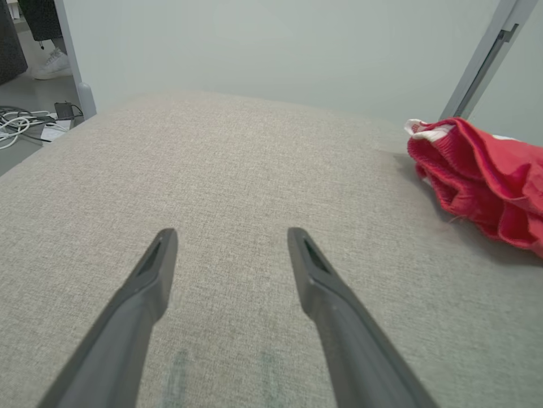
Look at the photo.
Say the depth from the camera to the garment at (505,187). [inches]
~7.9 inches
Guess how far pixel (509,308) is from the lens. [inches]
~7.6 inches
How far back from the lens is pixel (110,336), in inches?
~2.4 inches
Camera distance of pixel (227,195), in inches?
~9.3 inches
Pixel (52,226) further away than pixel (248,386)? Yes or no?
yes
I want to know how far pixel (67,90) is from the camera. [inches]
~51.7 inches
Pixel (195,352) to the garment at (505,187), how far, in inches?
~8.9 inches
